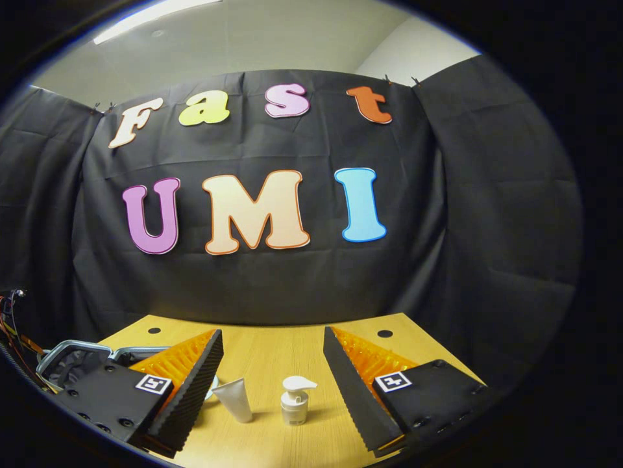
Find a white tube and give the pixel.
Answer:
[237, 400]

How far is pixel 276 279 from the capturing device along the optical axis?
2.489 ft

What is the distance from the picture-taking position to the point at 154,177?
0.730 metres

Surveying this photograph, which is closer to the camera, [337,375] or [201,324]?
[337,375]

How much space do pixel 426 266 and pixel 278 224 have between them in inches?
28.08

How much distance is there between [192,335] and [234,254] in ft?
1.385

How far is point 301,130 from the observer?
88.5 cm

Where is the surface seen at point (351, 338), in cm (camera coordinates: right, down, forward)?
(3.1, 8.1, 12.7)

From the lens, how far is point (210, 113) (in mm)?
851

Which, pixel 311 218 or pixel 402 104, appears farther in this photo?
pixel 402 104

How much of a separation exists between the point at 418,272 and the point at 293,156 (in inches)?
31.89

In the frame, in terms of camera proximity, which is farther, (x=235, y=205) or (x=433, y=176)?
(x=433, y=176)

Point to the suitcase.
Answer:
(73,357)

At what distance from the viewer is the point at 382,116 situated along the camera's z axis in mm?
983

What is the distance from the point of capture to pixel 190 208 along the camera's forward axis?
73.1 cm

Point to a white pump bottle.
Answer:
[295, 402]

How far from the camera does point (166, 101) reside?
836 millimetres

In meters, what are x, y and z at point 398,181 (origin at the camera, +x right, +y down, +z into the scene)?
(0.406, -0.271, 0.884)

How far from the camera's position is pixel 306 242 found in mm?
768

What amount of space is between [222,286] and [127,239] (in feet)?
1.738
